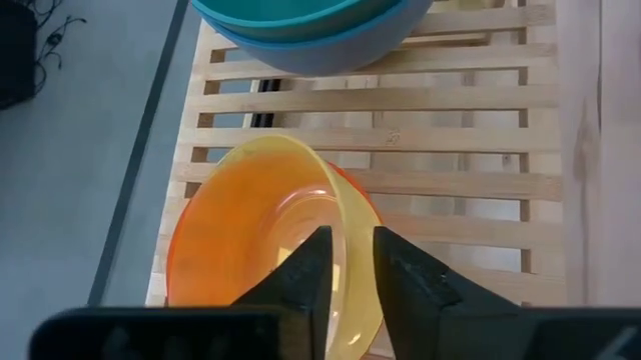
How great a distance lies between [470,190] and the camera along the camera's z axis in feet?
0.607

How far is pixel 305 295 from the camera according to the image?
0.202 feet

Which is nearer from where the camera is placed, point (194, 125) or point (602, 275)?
point (194, 125)

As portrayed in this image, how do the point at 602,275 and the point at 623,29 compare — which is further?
the point at 623,29

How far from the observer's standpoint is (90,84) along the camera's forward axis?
1.719 m

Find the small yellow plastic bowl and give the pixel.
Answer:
[290, 230]

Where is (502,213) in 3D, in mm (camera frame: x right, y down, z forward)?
(101, 17, 181)

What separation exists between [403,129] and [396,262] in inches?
5.50

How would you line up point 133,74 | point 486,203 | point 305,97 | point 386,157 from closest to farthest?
point 486,203
point 386,157
point 305,97
point 133,74

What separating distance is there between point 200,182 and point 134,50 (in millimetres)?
1849

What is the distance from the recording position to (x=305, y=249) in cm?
8.5

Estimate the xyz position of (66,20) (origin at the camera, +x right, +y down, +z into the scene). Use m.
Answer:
(-1.504, -0.955, 1.880)

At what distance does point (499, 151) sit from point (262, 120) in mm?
155

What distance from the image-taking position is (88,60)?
5.777 feet

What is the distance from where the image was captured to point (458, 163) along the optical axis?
0.632ft

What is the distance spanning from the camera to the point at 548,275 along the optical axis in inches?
6.57

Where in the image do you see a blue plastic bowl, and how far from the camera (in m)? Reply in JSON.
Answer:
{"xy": [331, 55], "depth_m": 0.156}

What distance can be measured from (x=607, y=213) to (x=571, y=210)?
29 mm

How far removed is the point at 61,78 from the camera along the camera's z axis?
1787 mm
